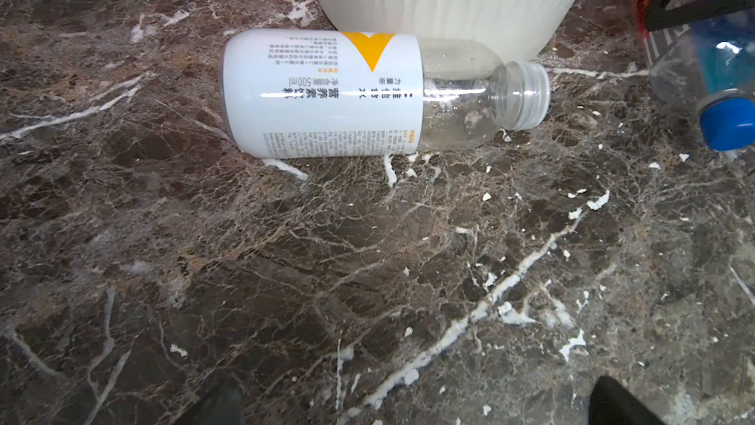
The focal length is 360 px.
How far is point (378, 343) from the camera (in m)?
0.197
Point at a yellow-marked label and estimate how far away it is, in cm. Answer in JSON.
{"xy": [371, 46], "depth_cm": 19.5}
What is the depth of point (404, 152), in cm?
22.1
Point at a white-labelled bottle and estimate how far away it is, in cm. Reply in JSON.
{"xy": [320, 93], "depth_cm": 19.2}
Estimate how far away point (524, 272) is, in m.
0.223
